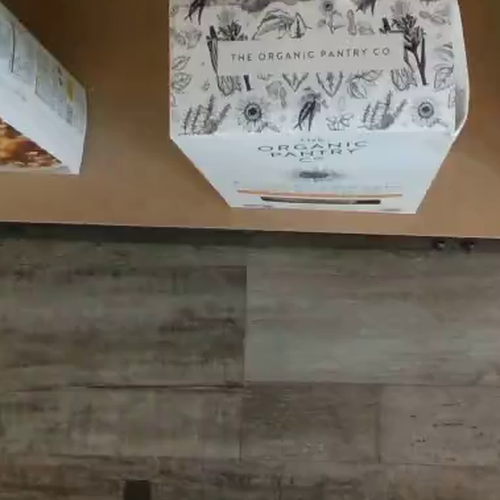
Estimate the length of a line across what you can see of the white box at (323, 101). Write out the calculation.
True size ≈ 12.3 cm
Opposite edges: (171, 99), (467, 104)
Size in pixels = sqrt((467 - 171)^2 + (104 - 99)^2) = 296 px
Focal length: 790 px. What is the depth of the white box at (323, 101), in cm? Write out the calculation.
Depth = focal length * true size / size in pixels = 790 * 12.3 / 296 = 32.8 cm
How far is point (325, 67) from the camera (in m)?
0.325
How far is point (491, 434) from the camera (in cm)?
54.9
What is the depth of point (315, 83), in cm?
32.6
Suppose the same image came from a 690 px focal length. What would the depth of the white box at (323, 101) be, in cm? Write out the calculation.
Depth = focal length * true size / size in pixels = 690 * 12.3 / 296 = 28.7 cm
